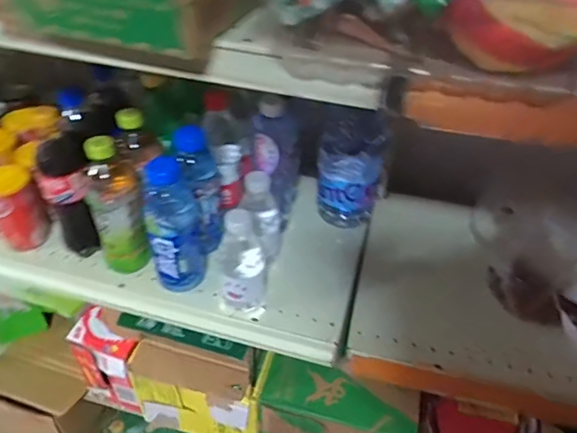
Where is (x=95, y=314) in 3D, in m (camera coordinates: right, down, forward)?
(-0.331, 0.168, 0.838)

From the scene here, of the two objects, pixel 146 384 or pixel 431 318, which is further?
pixel 146 384

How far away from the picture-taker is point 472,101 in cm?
37.2

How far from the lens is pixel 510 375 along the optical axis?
62.2cm

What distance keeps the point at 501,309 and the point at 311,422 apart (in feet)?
1.050

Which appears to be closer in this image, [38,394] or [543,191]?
[543,191]

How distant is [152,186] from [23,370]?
0.643m

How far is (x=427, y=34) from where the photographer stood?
0.379 meters

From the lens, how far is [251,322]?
67.6 centimetres

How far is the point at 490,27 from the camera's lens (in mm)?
311

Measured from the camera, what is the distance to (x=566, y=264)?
650mm

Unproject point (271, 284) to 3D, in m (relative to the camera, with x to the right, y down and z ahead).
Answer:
(-0.024, 0.099, 0.712)

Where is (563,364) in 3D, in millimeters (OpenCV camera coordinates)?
(345, 186, 611)

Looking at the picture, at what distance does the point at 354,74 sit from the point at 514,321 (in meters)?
0.474

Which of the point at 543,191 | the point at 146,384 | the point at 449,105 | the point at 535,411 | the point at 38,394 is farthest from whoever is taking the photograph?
the point at 38,394

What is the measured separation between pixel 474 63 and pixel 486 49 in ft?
0.087

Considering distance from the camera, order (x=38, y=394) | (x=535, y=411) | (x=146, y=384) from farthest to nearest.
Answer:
(x=38, y=394), (x=146, y=384), (x=535, y=411)

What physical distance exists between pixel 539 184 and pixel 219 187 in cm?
44.5

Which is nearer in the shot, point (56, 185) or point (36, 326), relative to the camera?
point (56, 185)

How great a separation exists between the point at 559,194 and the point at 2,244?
843 millimetres

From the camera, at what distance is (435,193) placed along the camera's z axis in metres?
0.833

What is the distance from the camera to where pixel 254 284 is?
0.709m

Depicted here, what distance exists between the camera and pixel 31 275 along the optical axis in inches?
29.02
